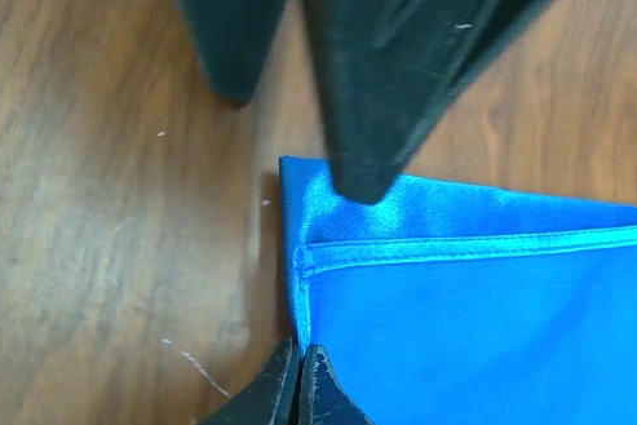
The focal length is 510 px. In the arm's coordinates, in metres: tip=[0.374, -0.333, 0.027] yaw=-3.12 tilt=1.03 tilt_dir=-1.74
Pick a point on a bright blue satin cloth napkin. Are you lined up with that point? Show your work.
Bright blue satin cloth napkin: at (499, 326)
Where the gripper would land if lowered vertically: (294, 355)
Error right in the image ≈ 0.077 m
Error up in the image ≈ 0.010 m
Image right, in the arm's axes = (cos(yaw), sin(yaw)) = (cos(-3.12), sin(-3.12)) = (-1.000, -0.022)
Image up, in the arm's axes = (-sin(yaw), cos(yaw)) = (0.022, -1.000)
Move = error right * image right + error up * image up = 0.077 * (-1.000, -0.022) + 0.010 * (0.022, -1.000) = (-0.077, -0.012) m
New position = tip + move = (0.374, -0.333) + (-0.077, -0.012) = (0.297, -0.345) m
Distance to move = sqrt((-0.077)^2 + (-0.012)^2) = 0.078 m
Lined up (within 0.02 m)? 0.078 >= 0.02, so no
